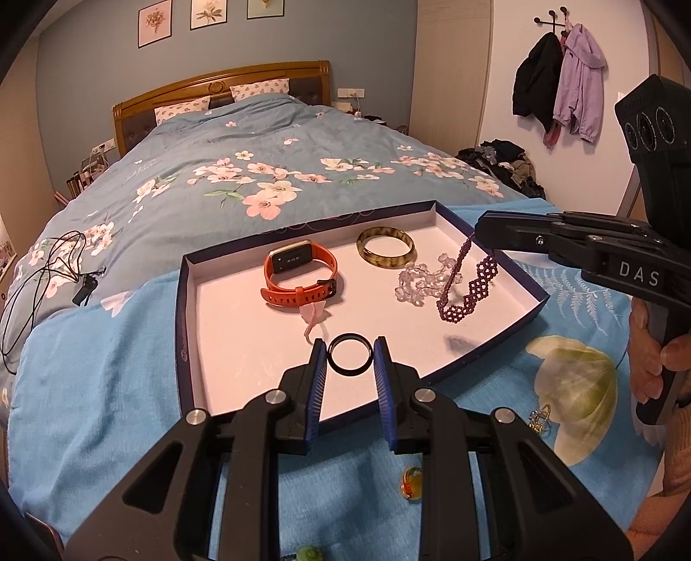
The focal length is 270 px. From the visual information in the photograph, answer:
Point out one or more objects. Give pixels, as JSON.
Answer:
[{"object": "orange watch band", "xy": [300, 274]}, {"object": "brown bangle", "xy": [385, 247]}, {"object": "amber ring", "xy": [410, 481]}, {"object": "clear bead bracelet", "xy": [417, 283]}, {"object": "gold ring", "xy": [542, 419]}, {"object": "black ring", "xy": [349, 355]}]

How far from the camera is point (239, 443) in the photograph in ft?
0.187

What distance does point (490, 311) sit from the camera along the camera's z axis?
0.731 ft

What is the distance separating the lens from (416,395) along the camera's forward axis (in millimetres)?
79

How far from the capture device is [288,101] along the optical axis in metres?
1.498

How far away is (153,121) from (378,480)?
227.6 cm

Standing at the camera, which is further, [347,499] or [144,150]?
[144,150]

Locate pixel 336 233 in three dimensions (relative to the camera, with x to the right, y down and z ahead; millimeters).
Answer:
(-13, -48, 281)

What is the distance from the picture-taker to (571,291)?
244 mm

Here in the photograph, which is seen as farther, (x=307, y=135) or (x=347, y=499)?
(x=307, y=135)

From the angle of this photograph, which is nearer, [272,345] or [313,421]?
[313,421]

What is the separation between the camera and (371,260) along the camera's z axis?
0.263 meters

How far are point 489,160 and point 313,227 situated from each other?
159.2cm

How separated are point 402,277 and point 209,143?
3.361ft

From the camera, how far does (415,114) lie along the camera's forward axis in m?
2.196

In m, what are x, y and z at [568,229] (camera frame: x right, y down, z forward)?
(0.102, -0.022, 0.090)

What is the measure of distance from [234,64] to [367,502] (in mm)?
2362

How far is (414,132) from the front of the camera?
7.577ft
